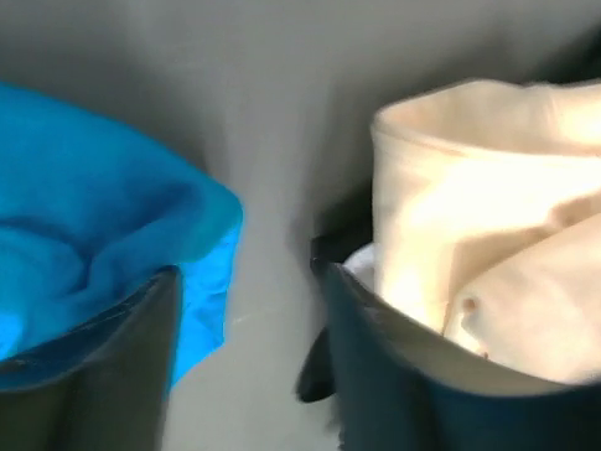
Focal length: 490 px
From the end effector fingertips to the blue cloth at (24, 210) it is 7 cm.
